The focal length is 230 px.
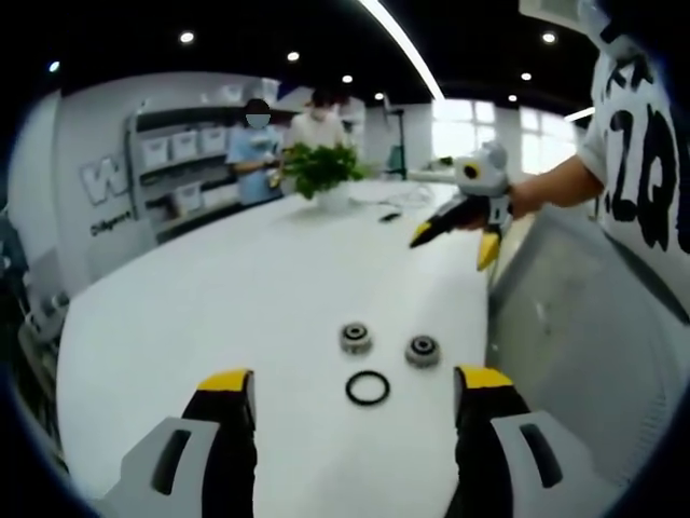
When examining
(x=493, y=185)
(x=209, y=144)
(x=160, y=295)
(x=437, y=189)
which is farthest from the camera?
(x=209, y=144)

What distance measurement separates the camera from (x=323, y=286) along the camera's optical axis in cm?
42.1

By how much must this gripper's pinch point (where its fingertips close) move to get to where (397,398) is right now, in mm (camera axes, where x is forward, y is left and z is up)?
(91, -44, -80)

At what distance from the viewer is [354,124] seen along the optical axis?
158.49 inches

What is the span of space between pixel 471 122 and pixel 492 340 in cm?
521.6

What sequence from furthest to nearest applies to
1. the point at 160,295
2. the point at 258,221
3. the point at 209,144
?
the point at 209,144, the point at 258,221, the point at 160,295

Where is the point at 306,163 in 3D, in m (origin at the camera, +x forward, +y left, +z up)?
(0.828, 0.176, 0.400)

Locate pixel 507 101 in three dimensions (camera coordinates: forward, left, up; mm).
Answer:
(3092, -3329, 3487)

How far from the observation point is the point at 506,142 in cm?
349.7

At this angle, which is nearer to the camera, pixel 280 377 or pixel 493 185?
pixel 280 377

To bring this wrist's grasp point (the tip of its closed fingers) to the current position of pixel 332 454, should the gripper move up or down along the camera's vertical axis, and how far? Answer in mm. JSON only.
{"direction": "down", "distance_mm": 111}

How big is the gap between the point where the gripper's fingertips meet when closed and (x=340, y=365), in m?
0.15

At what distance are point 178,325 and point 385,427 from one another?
14.70 inches

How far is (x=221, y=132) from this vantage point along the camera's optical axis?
1.74 m

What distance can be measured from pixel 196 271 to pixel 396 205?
834 mm

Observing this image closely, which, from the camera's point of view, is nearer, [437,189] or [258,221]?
[258,221]

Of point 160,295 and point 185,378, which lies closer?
point 185,378

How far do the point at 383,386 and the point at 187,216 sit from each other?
2.33 metres

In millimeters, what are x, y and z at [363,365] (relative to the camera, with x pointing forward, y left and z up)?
(252, -15, -118)

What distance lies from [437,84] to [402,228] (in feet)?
15.53

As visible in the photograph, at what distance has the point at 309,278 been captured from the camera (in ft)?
1.47

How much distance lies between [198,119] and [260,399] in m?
2.81

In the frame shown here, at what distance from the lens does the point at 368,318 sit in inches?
13.02

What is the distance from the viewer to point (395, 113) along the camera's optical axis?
1859 mm

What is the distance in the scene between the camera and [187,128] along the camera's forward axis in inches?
69.29

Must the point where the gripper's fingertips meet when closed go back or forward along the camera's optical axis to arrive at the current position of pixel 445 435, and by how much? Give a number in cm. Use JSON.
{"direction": "forward", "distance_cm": 4.3}

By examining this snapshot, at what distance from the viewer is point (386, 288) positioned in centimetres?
39.8
